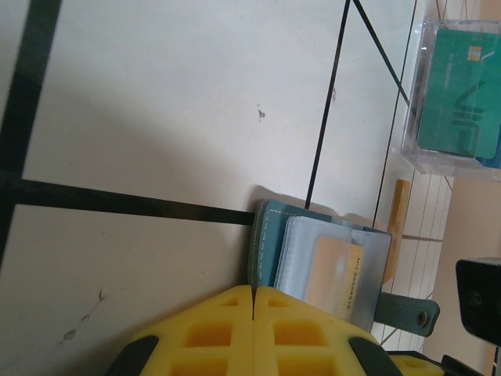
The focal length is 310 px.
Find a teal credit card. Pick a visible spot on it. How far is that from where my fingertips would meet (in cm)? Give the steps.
Where the fingertips would meet: pixel (253, 302), depth ≈ 9.4 cm
Teal credit card: pixel (459, 123), depth ≈ 21.1 cm
Forward = object depth - fingertip depth = 21.1 - 9.4 = 11.7 cm
Right of the fingertips ≈ 14.4 cm
Down from the fingertips ≈ -8.0 cm
Total distance = sqrt(forward^2 + right^2 + down^2) = sqrt(11.7^2 + 14.4^2 + (-8.0)^2) = 20.2 cm
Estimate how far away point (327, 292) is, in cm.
12.7
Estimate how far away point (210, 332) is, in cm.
7.3
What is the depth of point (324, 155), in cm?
13.2
